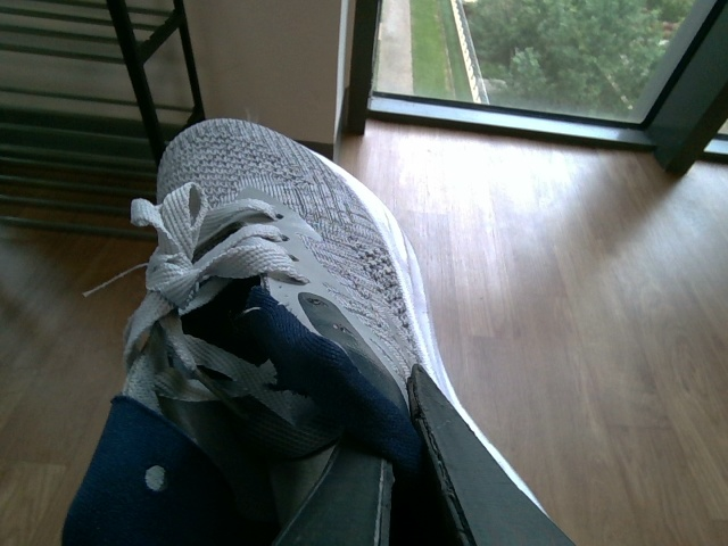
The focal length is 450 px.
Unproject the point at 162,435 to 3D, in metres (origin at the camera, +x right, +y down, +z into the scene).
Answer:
(-0.045, 0.035, 0.101)

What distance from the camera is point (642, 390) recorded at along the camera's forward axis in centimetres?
74.6

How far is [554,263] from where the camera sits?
3.083ft

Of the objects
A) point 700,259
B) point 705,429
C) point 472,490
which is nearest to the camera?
point 472,490

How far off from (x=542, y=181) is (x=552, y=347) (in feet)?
1.75

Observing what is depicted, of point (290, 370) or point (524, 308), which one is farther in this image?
point (524, 308)

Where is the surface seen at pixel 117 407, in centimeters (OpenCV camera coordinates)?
(-5.8, 3.0, 10.5)

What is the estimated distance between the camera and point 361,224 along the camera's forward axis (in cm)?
15.8

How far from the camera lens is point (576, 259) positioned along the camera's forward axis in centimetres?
95.7

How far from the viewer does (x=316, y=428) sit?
0.09 meters

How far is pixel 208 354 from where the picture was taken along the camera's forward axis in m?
0.11

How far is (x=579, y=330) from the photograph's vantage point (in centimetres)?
82.2

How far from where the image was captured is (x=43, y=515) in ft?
1.84

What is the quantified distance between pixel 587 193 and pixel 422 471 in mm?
1227

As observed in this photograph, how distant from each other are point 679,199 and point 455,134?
0.61 meters

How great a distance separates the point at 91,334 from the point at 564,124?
132.6 centimetres

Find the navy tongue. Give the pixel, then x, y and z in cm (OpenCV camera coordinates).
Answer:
(302, 347), at (-1.1, 1.2, 8.0)
